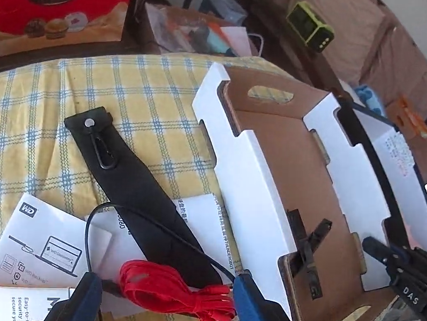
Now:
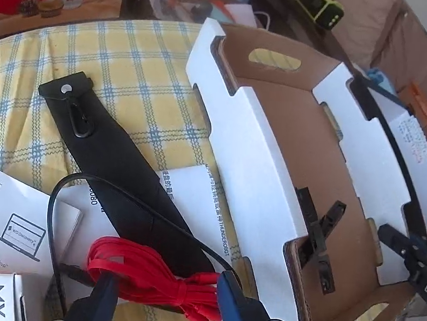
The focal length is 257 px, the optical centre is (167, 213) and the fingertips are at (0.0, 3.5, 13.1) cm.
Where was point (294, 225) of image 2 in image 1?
[286, 243]
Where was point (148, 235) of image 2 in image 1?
[168, 255]
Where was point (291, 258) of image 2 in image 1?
[284, 269]
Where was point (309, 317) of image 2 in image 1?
[301, 318]
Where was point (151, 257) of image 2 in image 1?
[171, 274]
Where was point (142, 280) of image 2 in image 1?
[165, 295]
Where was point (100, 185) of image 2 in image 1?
[125, 212]
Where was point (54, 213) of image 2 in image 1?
[89, 236]
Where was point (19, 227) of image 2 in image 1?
[57, 248]
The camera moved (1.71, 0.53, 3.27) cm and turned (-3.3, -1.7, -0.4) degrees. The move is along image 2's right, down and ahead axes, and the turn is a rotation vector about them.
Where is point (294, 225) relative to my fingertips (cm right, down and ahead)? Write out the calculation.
Same point in image 1: (286, 243)
Lens distortion: too large to triangulate
Depth by eye ≈ 11.3 cm
Right of the camera ≈ 6.1 cm
Down from the camera ≈ 0.6 cm
Offset = (right, down, depth) − fingertips = (6.1, 0.6, 11.3) − (0.0, 3.5, 13.1) = (6.1, -2.9, -1.8) cm
Between the fingers? no
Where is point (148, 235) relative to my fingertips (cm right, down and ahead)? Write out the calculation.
Same point in image 1: (168, 255)
Lens distortion: small
Without the rotation = (168, 255) rotated by (3.3, 1.7, 0.4) degrees = (175, 240)
Shift in x = 175 − 148 = 27 px
Pixels from centre = 175 − 167 = 8 px
Depth = (focal length × move right − pixels from centre × move ahead) / shift = (257 × 1.71 − 8 × 3.27) / 27 = (439.47 − 26.16) / 27 = 413.31 / 27 = 15.3 cm
Right of the camera = (x − centre x) × depth / focal length = (148 − 167) × 15.3 / 257 = -1.1 cm
Down from the camera = (y − centre y) × depth / focal length = (235 − 213) × 15.3 / 257 = 1.3 cm
Offset = (right, down, depth) − fingertips = (-1.1, 1.3, 15.3) − (0.0, 3.5, 13.1) = (-1.1, -2.2, 2.2) cm
Between the fingers? no
